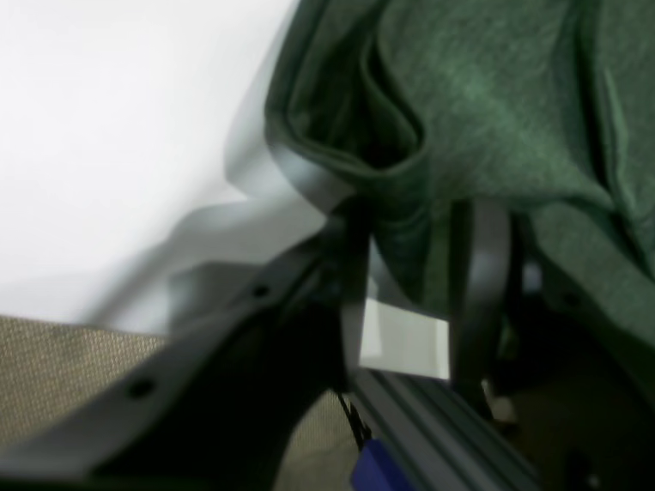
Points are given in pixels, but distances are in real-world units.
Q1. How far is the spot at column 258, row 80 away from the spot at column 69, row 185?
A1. 2.0 in.

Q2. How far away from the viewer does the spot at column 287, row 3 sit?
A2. 4.8 in.

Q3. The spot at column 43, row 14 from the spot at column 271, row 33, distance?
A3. 1.9 in.

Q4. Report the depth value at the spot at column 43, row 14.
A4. 4.5 in.

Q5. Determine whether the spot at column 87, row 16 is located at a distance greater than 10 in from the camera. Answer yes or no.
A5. No.

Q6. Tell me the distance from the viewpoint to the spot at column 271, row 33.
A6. 4.9 in.

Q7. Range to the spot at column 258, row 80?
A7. 5.0 in.

